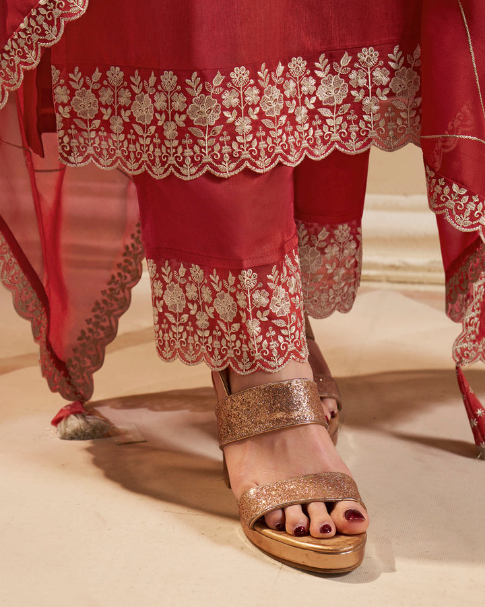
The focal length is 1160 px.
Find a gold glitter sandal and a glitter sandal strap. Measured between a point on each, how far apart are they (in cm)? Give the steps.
Gold glitter sandal: pixel (292, 490), depth ≈ 98.1 cm
Glitter sandal strap: pixel (297, 494), depth ≈ 97.9 cm
Offset in the image plane ≈ 0.5 cm
Depth offset = 98.1 - 97.9 = 0.2 cm
Distance = sqrt(offset in the image plane^2 + depth offset^2) = sqrt(0.5^2 + 0.2^2) = 0.5 cm
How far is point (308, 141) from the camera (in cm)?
102.2
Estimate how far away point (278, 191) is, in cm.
102.0
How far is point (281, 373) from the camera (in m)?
1.028
